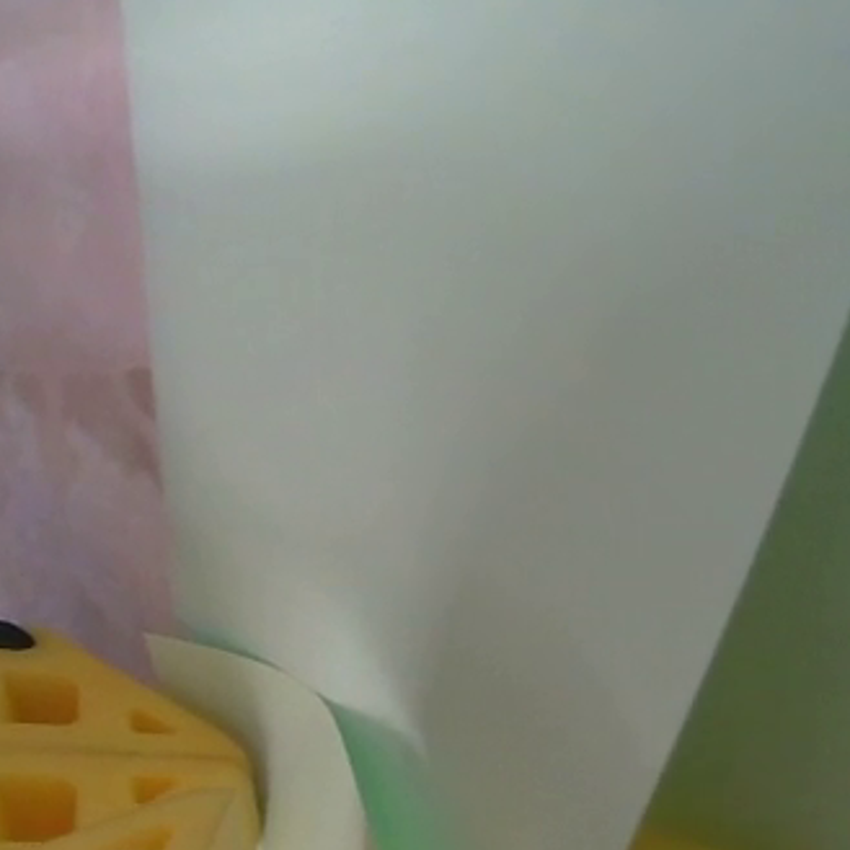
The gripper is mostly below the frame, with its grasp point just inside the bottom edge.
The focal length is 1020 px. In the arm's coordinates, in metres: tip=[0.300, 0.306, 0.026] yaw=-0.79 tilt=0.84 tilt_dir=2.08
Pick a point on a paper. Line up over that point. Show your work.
Paper: pixel (525, 120)
Where the gripper would land: (470, 777)
Error right in the picture ≈ 0.003 m
Error up in the picture ≈ 0.063 m
Picture right, in the arm's axes = (cos(yaw), sin(yaw)) = (cos(-0.79), sin(-0.79)) = (0.704, -0.710)
Picture up, in the arm's axes = (-sin(yaw), cos(yaw)) = (0.710, 0.704)
Move = error right × picture right + error up × picture up = 0.003 × (0.704, -0.710) + 0.063 × (0.710, 0.704) = (0.047, 0.042) m
Target = tip + move = (0.300, 0.306) + (0.047, 0.042) = (0.347, 0.348) m
Distance to move = √(0.047² + 0.042²) = 0.063 m
Lined up before moving (within 0.02 m)? 0.063 ≥ 0.02, so no
